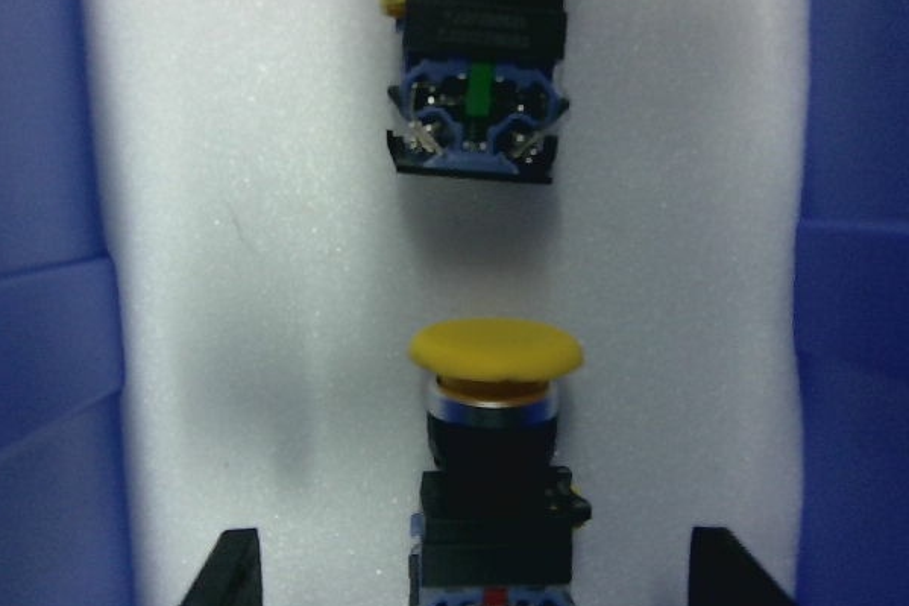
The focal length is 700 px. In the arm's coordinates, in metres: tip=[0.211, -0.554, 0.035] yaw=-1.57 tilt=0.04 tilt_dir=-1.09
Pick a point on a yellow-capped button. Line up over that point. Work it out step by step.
Yellow-capped button: pixel (492, 454)
Spot straight below the gripper: (482, 542)
Error right in the image: about 0.002 m
Error up in the image: about 0.022 m
Image right, in the arm's axes = (cos(yaw), sin(yaw)) = (cos(-1.57), sin(-1.57)) = (0.001, -1.000)
Image up, in the arm's axes = (-sin(yaw), cos(yaw)) = (1.000, 0.001)
Move = error right * image right + error up * image up = 0.002 * (0.001, -1.000) + 0.022 * (1.000, 0.001) = (0.022, -0.002) m
Goal = tip + move = (0.211, -0.554) + (0.022, -0.002) = (0.233, -0.556) m
Distance to move = sqrt(0.022^2 + (-0.002)^2) = 0.022 m
Lined up before moving (within 0.02 m)? 0.022 >= 0.02, so no
